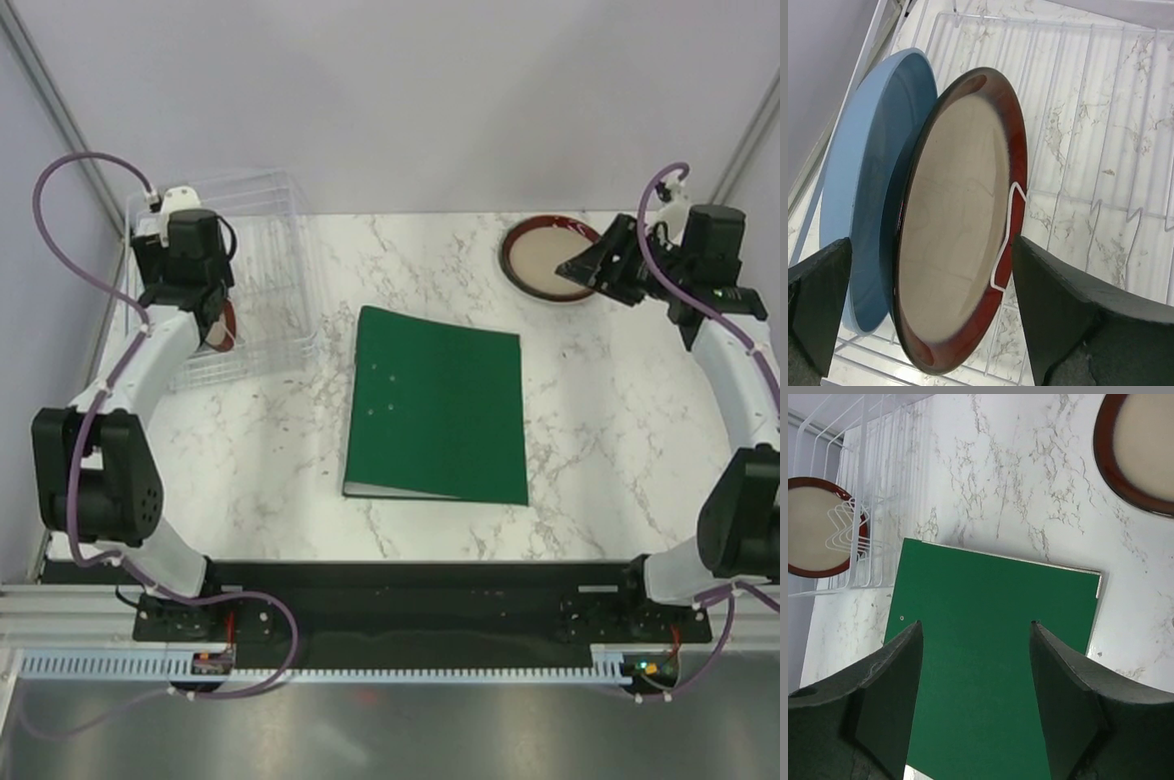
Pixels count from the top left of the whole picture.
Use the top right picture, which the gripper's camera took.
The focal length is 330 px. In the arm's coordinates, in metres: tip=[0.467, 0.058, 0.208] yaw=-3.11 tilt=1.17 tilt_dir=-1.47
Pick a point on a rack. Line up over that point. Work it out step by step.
Rack: at (1116, 169)
Where the gripper would land: (950, 263)
Gap right in the picture ≈ 0.154 m
Gap up in the picture ≈ 0.100 m
Picture right, in the arm's axes = (cos(yaw), sin(yaw)) = (cos(-3.11), sin(-3.11)) = (-1.000, -0.032)
Picture up, in the arm's axes = (-sin(yaw), cos(yaw)) = (0.032, -1.000)
Move = gap right × picture right + gap up × picture up = 0.154 × (-1.000, -0.032) + 0.100 × (0.032, -1.000) = (-0.151, -0.105) m
New position = tip + move = (0.467, 0.058) + (-0.151, -0.105) = (0.316, -0.047) m
Length of the move = √((-0.151)² + (-0.105)²) = 0.184 m
Lined up before the move (within 0.02 m)? 0.184 ≥ 0.02, so no
